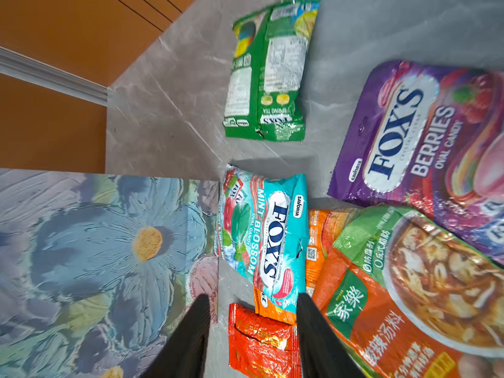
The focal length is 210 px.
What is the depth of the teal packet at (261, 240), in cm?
26.9
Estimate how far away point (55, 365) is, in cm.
17.8
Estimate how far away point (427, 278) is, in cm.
16.9
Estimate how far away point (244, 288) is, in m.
0.306
